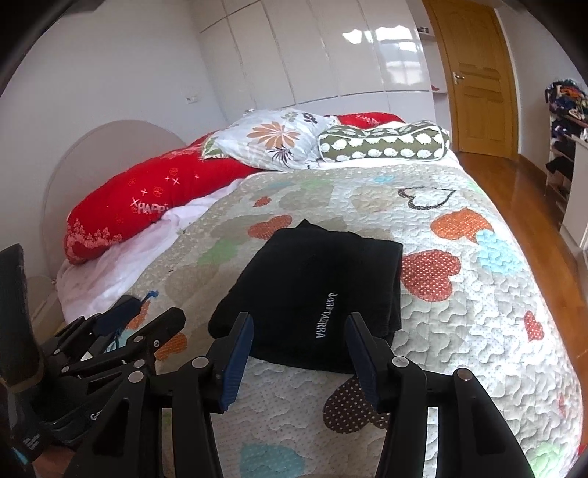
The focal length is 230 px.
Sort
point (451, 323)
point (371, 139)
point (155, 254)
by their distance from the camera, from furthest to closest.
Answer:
point (371, 139) > point (155, 254) > point (451, 323)

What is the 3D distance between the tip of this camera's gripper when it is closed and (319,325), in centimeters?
7.1

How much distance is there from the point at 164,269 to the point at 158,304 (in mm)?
114

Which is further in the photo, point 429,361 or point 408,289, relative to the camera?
point 408,289

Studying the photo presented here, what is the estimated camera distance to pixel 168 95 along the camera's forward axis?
1395mm

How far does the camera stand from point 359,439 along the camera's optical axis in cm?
13.6

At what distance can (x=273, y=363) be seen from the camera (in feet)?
0.71

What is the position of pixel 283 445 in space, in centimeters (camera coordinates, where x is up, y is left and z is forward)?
(-15.8, 1.0, 14.7)

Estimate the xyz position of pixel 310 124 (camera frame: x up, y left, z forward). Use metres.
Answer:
(0.536, -0.060, 0.778)

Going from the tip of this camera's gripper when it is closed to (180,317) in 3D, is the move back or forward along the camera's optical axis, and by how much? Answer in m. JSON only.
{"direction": "forward", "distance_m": 0.023}

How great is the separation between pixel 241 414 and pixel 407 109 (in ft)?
7.36

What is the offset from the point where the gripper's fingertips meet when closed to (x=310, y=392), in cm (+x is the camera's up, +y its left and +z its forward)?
(-8.6, -1.3, 5.6)

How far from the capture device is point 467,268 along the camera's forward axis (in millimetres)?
229

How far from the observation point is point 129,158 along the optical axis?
1.24m

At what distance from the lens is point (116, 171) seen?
1163 mm

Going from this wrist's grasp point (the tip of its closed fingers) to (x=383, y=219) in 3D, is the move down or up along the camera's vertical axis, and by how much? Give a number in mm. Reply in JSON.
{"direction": "up", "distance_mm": 106}

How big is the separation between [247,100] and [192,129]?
26.35 inches

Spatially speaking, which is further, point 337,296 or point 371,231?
point 371,231

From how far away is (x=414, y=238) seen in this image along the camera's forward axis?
0.972ft

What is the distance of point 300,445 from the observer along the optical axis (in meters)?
0.14

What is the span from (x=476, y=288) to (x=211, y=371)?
281mm

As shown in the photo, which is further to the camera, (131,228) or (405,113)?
(405,113)

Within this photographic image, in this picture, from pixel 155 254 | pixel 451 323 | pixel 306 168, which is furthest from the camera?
pixel 306 168

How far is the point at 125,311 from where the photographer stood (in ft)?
0.54

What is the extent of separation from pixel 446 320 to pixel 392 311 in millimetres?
67

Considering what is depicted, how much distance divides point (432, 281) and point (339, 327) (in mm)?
136

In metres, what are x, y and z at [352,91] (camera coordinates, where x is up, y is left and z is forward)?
(1.514, -0.511, 1.569)
